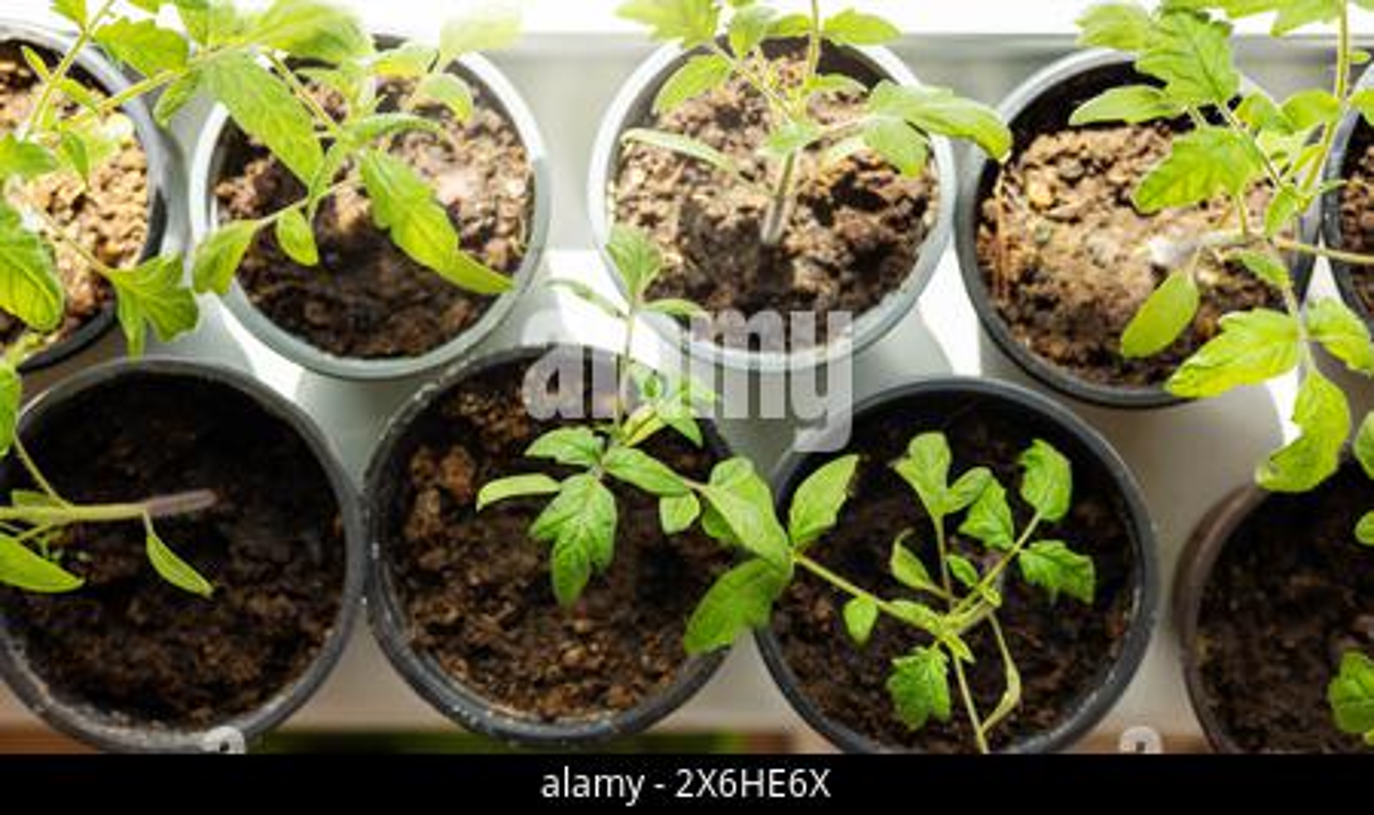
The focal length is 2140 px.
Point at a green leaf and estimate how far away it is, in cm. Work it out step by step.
Pixel: (422, 224)
Endpoints: (364, 154), (487, 294)
Span in pixels = sqrt((487 - 364)^2 + (294 - 154)^2) = 186 px
Real span: about 4.1 cm
Depth = focal length * real span / span in pixels = 2140 * 4.1 / 186 = 47.2 cm
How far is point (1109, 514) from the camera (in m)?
0.569
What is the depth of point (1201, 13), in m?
0.485
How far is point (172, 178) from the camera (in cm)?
56.6
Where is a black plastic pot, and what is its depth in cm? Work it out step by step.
Pixel: (1067, 444)
Endpoints: (874, 398), (1122, 691)
Span in pixels = sqrt((1122 - 874)^2 + (691 - 398)^2) = 384 px
Real span: about 10.0 cm
Depth = focal length * real span / span in pixels = 2140 * 10.0 / 384 = 55.7 cm
